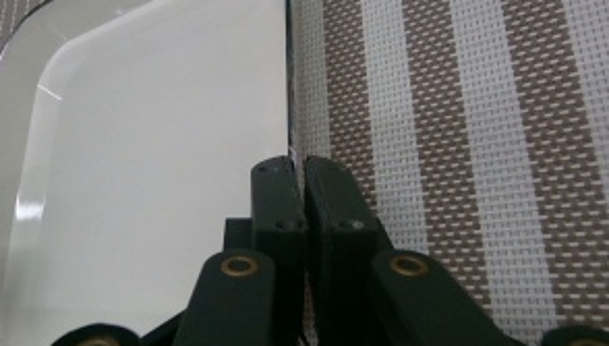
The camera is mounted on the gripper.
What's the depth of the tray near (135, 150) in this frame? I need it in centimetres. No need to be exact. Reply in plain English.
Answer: Around 16cm.
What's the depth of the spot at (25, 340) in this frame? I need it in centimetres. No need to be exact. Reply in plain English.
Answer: Around 16cm.
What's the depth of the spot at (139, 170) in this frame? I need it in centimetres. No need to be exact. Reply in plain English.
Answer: Around 16cm.
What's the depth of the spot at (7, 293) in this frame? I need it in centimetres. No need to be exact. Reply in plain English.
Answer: Around 17cm.
